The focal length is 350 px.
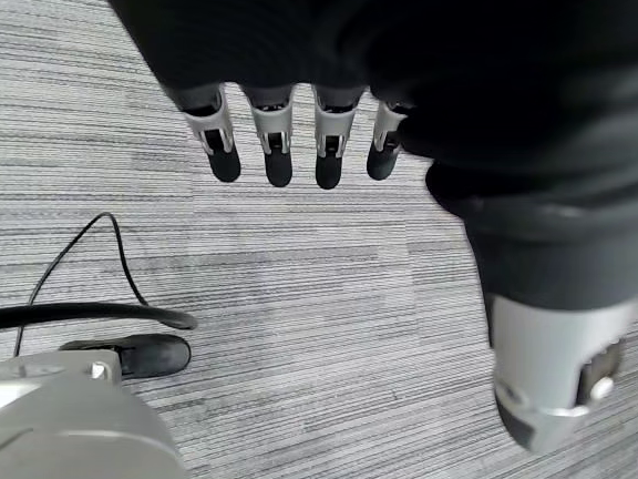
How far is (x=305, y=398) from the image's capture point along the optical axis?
664 mm

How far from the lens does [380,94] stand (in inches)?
2.53

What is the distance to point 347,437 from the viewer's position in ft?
2.231

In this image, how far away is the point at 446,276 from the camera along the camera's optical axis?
0.849 metres

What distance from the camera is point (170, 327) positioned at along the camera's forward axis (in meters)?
0.613

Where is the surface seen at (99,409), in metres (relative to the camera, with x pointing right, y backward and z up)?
(-0.119, -0.185, -0.093)

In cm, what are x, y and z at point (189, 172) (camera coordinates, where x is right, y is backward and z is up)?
(-24.4, -66.6, 12.6)

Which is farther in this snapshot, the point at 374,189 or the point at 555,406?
the point at 374,189

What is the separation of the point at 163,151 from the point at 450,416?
83.5 cm

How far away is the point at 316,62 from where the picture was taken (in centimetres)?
7.0

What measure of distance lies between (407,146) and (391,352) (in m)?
0.754

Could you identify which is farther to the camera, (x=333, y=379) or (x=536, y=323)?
(x=333, y=379)

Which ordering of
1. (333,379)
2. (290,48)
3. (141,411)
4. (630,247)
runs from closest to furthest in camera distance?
(630,247) → (290,48) → (141,411) → (333,379)

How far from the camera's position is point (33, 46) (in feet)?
2.001

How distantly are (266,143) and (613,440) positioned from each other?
1.377 m

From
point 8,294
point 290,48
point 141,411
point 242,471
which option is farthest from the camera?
point 242,471

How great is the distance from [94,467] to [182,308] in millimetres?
505

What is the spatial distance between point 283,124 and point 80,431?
16.7cm

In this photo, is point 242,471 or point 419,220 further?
point 419,220

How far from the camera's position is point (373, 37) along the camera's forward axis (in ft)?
0.176

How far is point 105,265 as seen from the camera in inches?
23.19

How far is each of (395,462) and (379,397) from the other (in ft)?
0.464

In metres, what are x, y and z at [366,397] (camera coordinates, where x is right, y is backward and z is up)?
(0.099, -0.710, -0.334)
